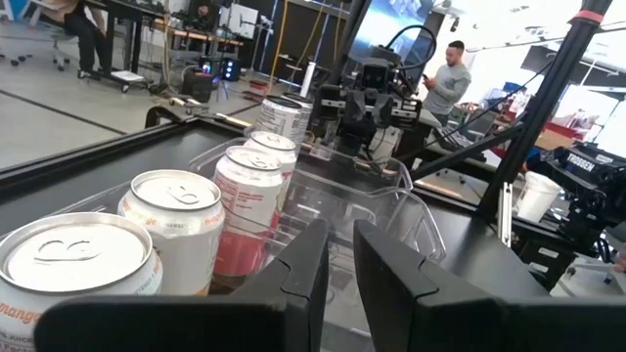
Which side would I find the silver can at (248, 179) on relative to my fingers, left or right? Left
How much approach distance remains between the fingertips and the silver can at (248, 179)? 17.8 cm
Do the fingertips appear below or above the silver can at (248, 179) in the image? Below
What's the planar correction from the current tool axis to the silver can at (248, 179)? Left 7.2 cm; down 4.5 cm
